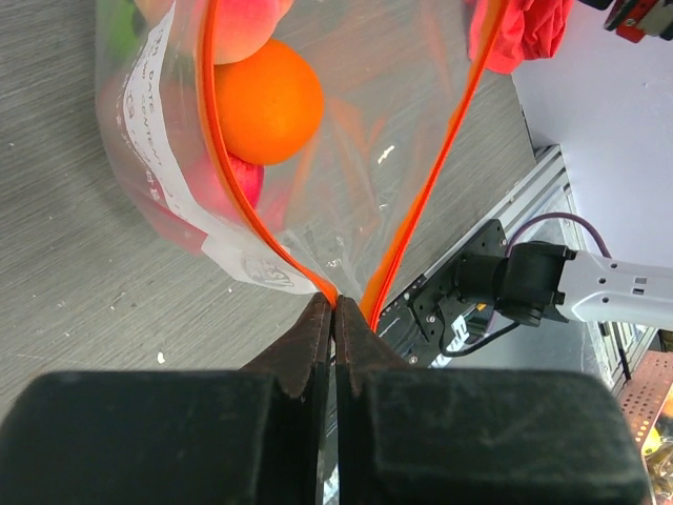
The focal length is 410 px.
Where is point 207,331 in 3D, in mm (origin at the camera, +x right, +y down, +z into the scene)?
(-114, 68, 362)

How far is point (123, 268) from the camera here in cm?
32.0

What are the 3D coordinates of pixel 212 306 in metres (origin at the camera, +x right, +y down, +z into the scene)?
(-0.109, 0.046, 0.364)

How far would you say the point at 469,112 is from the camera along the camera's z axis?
546mm

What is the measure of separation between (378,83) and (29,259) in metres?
0.335

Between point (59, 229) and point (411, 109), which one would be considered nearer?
point (59, 229)

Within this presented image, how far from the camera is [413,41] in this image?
0.433m

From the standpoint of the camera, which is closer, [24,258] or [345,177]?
[24,258]

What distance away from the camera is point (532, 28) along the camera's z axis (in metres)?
0.534

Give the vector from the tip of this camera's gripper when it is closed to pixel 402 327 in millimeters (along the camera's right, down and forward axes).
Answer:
(81, 71, 346)

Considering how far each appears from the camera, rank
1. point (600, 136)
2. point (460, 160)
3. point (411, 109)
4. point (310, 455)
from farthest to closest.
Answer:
point (600, 136) → point (460, 160) → point (411, 109) → point (310, 455)

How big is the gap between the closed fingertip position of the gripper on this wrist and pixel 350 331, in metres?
0.047

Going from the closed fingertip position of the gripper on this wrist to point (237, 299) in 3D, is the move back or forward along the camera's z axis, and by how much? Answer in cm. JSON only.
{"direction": "forward", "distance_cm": 22.7}

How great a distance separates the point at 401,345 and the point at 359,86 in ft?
0.964

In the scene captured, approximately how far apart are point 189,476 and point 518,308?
18.27 inches

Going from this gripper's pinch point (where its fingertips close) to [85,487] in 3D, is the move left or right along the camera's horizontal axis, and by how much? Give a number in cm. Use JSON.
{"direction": "left", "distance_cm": 1.6}

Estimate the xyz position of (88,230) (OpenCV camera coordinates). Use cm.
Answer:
(-18.5, -1.7, 30.5)

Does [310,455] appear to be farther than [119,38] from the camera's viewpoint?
No

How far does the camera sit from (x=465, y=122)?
542 millimetres

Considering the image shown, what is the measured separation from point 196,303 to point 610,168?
2.121 feet

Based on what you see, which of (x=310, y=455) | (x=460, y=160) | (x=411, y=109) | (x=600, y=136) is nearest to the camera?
(x=310, y=455)

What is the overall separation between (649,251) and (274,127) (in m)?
0.707

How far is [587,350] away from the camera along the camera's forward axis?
2.586 ft

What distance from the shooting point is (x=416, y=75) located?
1.419 feet

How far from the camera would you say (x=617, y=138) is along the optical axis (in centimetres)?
60.7

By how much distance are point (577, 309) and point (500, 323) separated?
0.205m

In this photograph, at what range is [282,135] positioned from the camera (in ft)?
0.803
